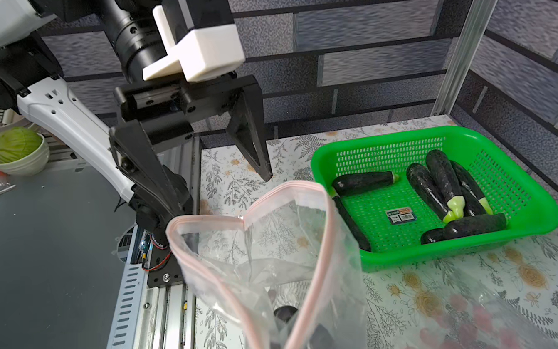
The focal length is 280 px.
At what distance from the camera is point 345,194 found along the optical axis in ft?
1.953

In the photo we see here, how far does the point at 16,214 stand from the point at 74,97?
377mm

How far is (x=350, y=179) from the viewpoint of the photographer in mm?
593

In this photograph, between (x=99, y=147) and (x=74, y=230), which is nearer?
(x=99, y=147)

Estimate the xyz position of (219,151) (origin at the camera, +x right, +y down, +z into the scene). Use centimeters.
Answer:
(-15.4, -5.5, 73.2)

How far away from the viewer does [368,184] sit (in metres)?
0.596

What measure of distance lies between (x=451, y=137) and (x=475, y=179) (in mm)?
96

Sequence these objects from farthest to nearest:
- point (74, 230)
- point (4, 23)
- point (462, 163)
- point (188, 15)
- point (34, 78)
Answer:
point (462, 163), point (74, 230), point (34, 78), point (4, 23), point (188, 15)

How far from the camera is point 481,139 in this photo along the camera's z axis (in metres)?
0.578

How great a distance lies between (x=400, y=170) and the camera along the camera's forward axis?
0.635 metres

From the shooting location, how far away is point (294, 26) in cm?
64.3

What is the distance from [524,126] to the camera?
2.064 ft

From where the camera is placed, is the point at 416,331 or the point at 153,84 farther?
the point at 416,331

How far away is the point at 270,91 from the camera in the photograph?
73.5 cm

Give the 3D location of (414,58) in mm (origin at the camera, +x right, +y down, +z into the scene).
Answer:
(357, -284, 752)

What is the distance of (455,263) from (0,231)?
89.8cm

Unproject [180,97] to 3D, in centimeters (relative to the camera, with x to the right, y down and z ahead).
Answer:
(-7.8, -5.7, 22.4)

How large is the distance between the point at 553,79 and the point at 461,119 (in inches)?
9.43

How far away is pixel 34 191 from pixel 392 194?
0.820 m

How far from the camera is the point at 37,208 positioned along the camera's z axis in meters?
0.612

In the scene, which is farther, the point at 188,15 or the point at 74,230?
the point at 74,230

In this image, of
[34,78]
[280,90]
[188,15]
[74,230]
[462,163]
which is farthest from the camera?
[280,90]

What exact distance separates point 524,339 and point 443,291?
0.116 m
